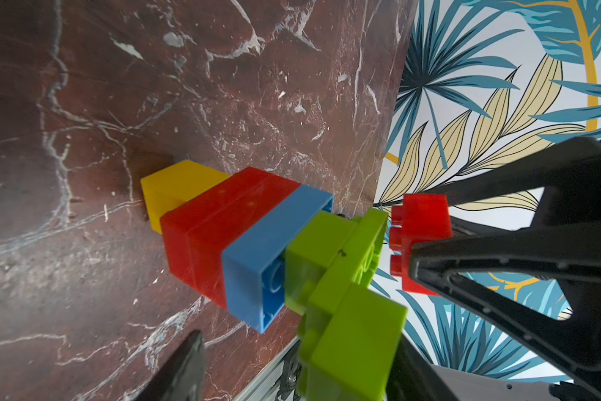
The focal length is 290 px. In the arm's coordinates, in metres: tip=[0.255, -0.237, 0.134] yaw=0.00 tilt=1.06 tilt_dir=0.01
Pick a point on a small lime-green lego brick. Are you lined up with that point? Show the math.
Small lime-green lego brick: pixel (349, 364)
Going straight down, the gripper lands at: (94, 232)
Offset right in the image ≈ -0.005 m, after correcting for the viewing angle (in raw pixels, the point is right of the landing spot)
Offset up in the image ≈ 0.010 m, after correcting for the viewing angle (in raw pixels, the point is below the landing spot)
Image right, in the arm's axes = (cos(yaw), sin(yaw)) = (cos(0.00), sin(0.00)) = (1.000, 0.000)
Image up, in the arm's axes = (-sin(yaw), cos(yaw)) = (0.000, 1.000)
Move = offset right × image right + offset up × image up = -0.005 × (1.000, 0.000) + 0.010 × (0.000, 1.000) = (-0.005, 0.010) m
Goal = tip + move = (0.255, -0.237) + (-0.005, 0.010) = (0.250, -0.227) m
Distance to move = √((-0.005)² + 0.010²) = 0.011 m
Lined up (within 0.02 m)? 0.011 < 0.02, so yes
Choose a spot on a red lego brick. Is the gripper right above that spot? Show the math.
Red lego brick: pixel (207, 223)
Going straight down, the gripper lands at: (94, 232)
Offset right in the image ≈ 0.019 m
Offset up in the image ≈ 0.015 m
Image right, in the arm's axes = (cos(yaw), sin(yaw)) = (cos(0.00), sin(0.00)) = (1.000, 0.000)
Image up, in the arm's axes = (-sin(yaw), cos(yaw)) = (0.000, 1.000)
Move = offset right × image right + offset up × image up = 0.019 × (1.000, 0.000) + 0.015 × (0.000, 1.000) = (0.019, 0.015) m
Goal = tip + move = (0.255, -0.237) + (0.019, 0.015) = (0.274, -0.222) m
Distance to move = √(0.019² + 0.015²) = 0.024 m
Lined up (within 0.02 m)? 0.024 ≥ 0.02, so no
